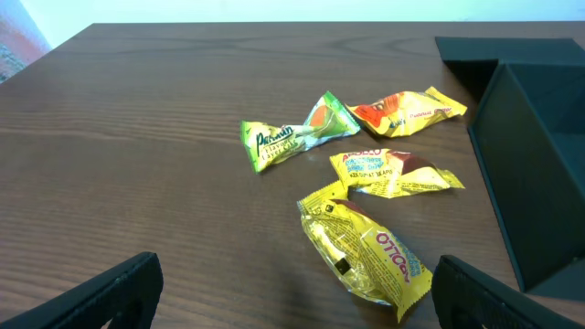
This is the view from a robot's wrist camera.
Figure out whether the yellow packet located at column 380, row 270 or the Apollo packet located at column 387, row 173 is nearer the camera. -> The yellow packet.
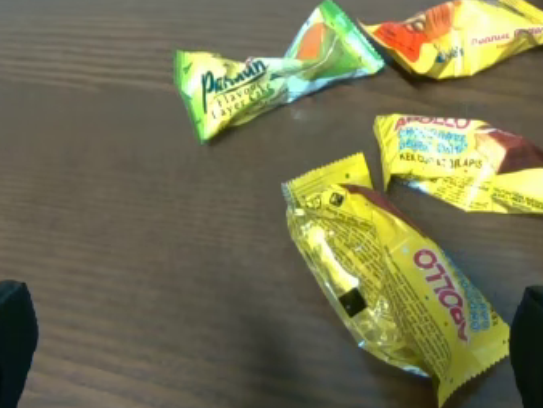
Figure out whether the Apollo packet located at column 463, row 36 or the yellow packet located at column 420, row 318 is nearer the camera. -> The yellow packet.
